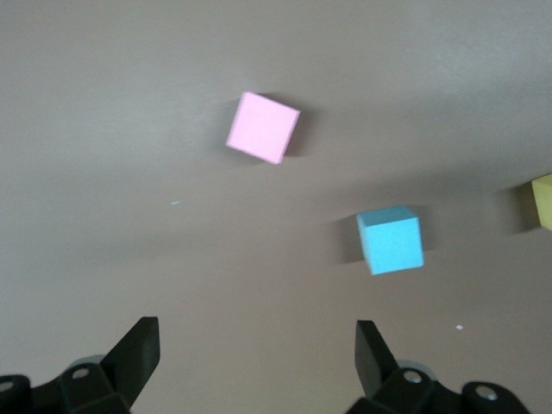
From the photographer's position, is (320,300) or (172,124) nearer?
(172,124)

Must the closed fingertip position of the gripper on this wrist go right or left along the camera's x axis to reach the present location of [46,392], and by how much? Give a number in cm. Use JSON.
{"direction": "left", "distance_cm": 6.3}

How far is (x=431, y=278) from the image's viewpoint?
457mm

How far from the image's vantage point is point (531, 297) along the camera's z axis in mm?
455

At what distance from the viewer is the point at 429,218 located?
0.434m

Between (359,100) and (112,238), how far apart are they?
0.382m

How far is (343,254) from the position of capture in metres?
0.457

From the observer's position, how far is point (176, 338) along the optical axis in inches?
20.30

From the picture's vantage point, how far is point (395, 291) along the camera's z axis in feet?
1.533

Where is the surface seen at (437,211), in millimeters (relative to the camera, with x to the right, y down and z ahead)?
(206, 1, 431)

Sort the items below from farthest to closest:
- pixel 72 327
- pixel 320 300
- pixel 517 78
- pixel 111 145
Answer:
pixel 72 327 → pixel 320 300 → pixel 111 145 → pixel 517 78

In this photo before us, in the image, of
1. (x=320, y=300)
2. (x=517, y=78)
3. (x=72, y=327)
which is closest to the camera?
(x=517, y=78)

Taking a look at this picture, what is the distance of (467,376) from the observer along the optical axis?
1.631 feet

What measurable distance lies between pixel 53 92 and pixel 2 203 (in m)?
0.183

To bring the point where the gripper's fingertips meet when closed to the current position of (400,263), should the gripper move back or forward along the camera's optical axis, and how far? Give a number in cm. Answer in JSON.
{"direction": "forward", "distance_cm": 22.6}

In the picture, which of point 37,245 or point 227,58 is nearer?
point 227,58

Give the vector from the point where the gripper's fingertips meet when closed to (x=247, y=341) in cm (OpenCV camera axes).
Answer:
(-3.6, 13.6, 34.3)

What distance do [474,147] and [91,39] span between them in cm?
48.4

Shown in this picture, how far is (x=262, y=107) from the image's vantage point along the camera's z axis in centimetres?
34.9

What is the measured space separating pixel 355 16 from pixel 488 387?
0.388 m

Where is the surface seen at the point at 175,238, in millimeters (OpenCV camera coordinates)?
(-144, 39, 467)

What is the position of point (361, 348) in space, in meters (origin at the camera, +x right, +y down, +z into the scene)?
(0.035, 0.057, 0.138)

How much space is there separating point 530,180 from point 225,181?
1.259 ft

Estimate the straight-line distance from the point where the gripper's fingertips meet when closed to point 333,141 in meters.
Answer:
0.302

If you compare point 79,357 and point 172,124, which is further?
point 79,357

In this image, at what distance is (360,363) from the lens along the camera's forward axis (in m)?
0.142

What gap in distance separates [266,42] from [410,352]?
1.540ft
